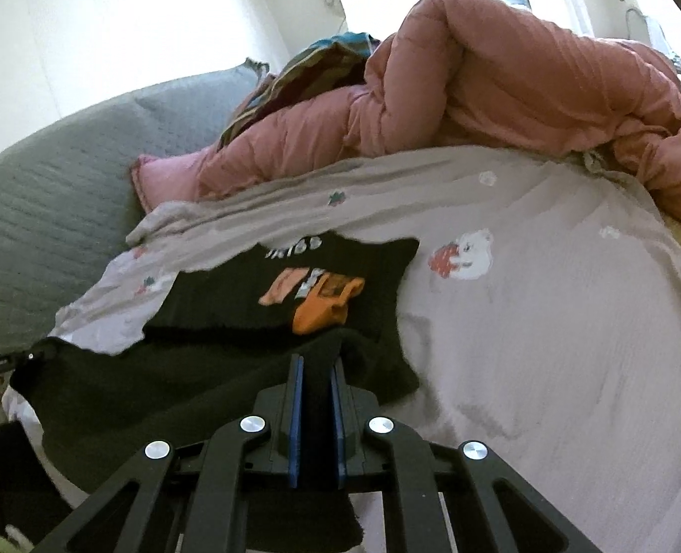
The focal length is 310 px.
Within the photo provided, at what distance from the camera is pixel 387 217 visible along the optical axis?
472mm

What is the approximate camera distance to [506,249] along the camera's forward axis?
333 mm

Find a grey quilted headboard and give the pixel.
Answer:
(27, 200)

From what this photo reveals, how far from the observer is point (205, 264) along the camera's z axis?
544 millimetres

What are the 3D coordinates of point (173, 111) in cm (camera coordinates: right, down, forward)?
(-71.5, -74.2, 106.8)

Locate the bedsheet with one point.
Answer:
(543, 335)

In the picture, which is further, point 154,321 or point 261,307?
point 154,321

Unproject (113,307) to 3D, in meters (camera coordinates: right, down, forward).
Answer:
(-0.484, 0.063, 0.526)

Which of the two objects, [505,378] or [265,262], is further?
[265,262]

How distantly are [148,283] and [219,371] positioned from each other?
0.411 meters

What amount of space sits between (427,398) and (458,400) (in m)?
0.024

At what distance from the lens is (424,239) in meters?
0.405

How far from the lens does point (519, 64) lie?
343mm

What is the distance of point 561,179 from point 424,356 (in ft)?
1.362

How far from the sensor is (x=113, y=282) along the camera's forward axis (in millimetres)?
611

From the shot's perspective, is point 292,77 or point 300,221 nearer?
point 300,221

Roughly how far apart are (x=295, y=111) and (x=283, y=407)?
0.749m

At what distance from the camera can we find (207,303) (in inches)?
15.52

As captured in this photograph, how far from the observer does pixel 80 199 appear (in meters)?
0.698
